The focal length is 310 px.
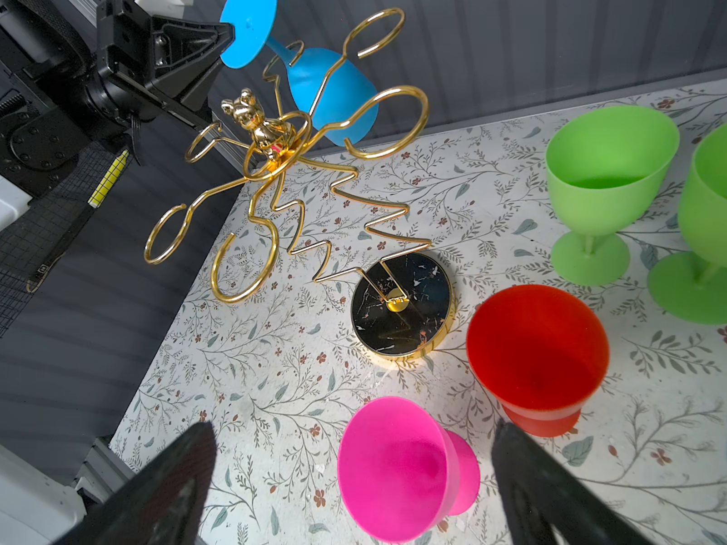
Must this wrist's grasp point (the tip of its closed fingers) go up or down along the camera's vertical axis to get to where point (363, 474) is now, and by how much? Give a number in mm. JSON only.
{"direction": "down", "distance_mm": 99}

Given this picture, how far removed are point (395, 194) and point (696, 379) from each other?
17.28 inches

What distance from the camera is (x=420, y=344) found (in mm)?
400

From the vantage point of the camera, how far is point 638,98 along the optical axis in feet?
1.423

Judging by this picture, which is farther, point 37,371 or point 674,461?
point 37,371

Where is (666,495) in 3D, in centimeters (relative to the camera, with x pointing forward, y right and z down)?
(26.5, 25.4, 17.4)

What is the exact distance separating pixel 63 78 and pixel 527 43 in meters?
0.582

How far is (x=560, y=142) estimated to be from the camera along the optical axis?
277mm

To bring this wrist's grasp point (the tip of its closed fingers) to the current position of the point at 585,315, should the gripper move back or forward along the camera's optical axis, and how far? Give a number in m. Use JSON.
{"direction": "forward", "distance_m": 0.114}

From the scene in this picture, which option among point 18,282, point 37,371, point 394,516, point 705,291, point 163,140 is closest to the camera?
point 394,516

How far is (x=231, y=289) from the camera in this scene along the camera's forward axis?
0.670m

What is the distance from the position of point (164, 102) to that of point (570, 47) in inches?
21.36

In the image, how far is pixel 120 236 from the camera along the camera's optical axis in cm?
67.2

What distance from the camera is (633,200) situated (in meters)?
0.243

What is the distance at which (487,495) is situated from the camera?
319 mm

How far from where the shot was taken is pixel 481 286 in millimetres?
419

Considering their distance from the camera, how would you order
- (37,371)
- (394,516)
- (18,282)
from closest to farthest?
(394,516) → (18,282) → (37,371)

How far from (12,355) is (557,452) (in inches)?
34.08

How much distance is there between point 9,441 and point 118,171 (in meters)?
0.503

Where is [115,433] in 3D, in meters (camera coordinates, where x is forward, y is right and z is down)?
(0.631, -0.520, 0.315)

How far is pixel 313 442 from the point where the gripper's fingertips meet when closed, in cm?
38.2

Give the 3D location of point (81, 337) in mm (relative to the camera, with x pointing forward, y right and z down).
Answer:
(625, -589, 127)

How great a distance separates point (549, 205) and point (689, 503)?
30.9cm

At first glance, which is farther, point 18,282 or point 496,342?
point 18,282

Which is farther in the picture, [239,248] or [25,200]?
[239,248]

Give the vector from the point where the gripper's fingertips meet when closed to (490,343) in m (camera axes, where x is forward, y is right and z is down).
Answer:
(0.158, 0.105, 0.005)

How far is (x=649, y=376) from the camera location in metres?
0.302
